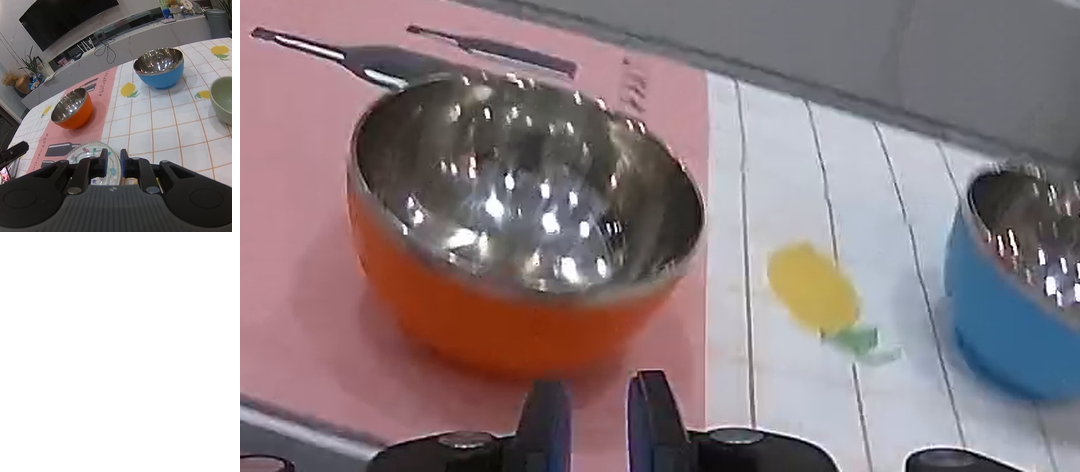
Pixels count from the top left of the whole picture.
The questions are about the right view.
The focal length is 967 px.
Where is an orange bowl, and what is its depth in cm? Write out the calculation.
Position in the image: (521, 210)
Endpoints: (353, 135), (659, 307)
Span in the image = √((659 - 353)² + (307 - 135)²) = 351 px
Actual span ≈ 12.3 cm
Depth = focal length · actual span / span in the image = 967 · 12.3 / 351 = 33.9 cm
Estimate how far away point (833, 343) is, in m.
0.42
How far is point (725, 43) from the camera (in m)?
1.65
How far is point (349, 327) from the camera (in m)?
0.35
